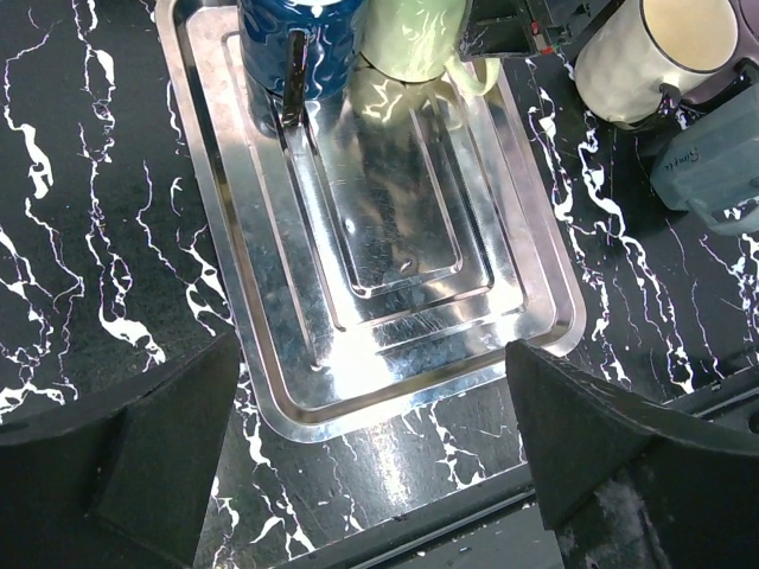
If the green mug at column 415, row 36 started tipping sideways toward the dark blue mug at column 297, row 36, which side of the green mug at column 415, row 36, left or right as the camera sees it, would need a brace?
A) right
B) left
B) left

To grab the cream mug at column 658, row 53 from the side while staying clear of the dark blue mug at column 297, row 36, approach from its right or left side, camera's view?
A) left
B) right
B) right

To line the cream mug at column 658, row 53 up vertically with the green mug at column 415, row 36 in the picture, must the cream mug at column 658, row 53 slide to the left?
A) no
B) yes
B) yes

